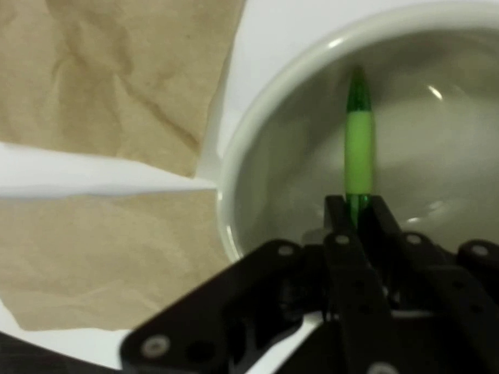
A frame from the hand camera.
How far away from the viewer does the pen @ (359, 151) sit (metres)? roughly 0.158 m
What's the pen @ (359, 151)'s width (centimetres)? roughly 1.2 cm
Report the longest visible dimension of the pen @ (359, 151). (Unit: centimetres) roughly 5.9 cm
